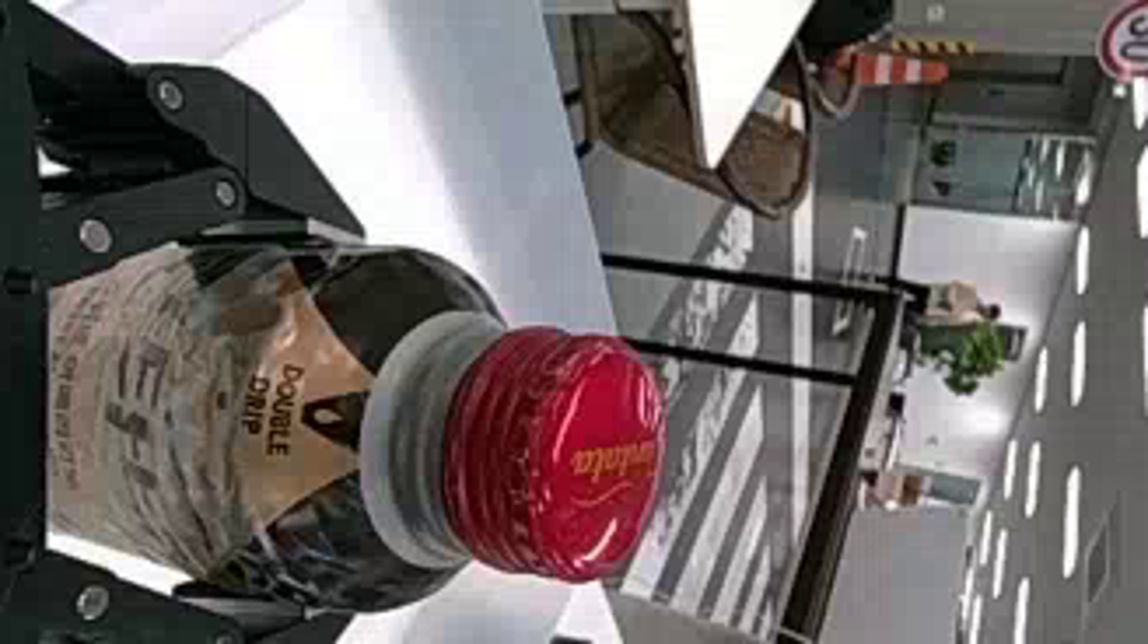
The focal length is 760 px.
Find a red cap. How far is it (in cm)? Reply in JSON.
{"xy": [554, 414], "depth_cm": 10.4}
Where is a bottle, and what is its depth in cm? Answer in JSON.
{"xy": [323, 439], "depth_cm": 10.6}
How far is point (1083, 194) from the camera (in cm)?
792.9
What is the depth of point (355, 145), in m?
0.34
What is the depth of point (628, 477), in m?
0.12
